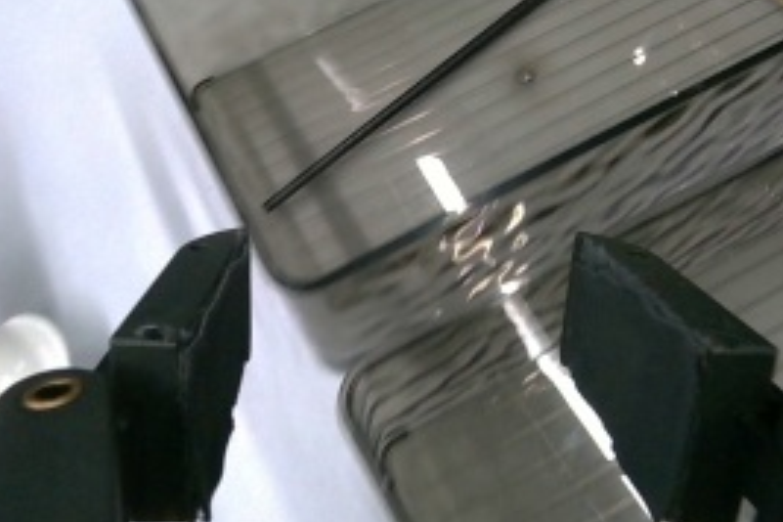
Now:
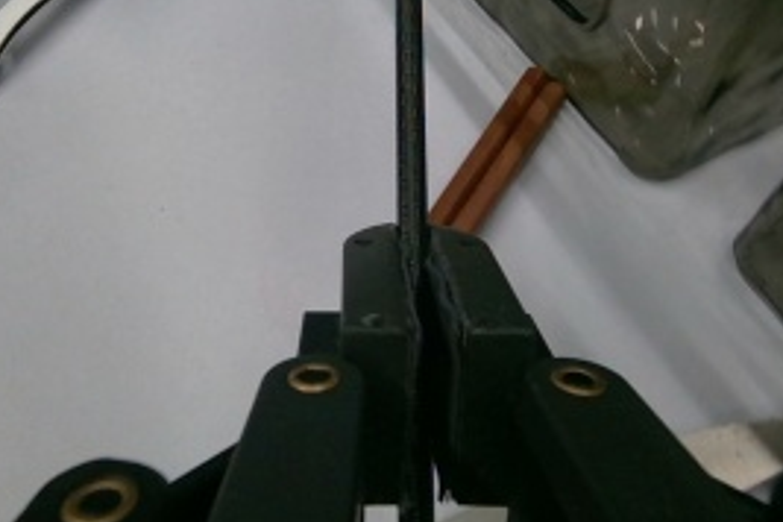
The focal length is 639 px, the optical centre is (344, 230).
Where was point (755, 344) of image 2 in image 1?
out of view
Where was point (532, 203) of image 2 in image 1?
out of view
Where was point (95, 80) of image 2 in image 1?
out of view
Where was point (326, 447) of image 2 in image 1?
on the gripper
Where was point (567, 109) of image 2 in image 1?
out of view
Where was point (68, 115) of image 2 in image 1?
out of view
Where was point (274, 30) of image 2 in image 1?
out of view
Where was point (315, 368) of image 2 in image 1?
on the gripper
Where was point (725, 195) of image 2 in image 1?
out of view
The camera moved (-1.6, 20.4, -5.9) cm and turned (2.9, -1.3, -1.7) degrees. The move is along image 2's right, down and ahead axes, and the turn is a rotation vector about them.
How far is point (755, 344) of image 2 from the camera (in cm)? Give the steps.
Match in image 1: out of view, so can't triangulate
Depth by eye ≈ 15.5 cm
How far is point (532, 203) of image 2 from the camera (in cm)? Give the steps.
Match in image 1: out of view, so can't triangulate
Depth by eye ≈ 18.4 cm
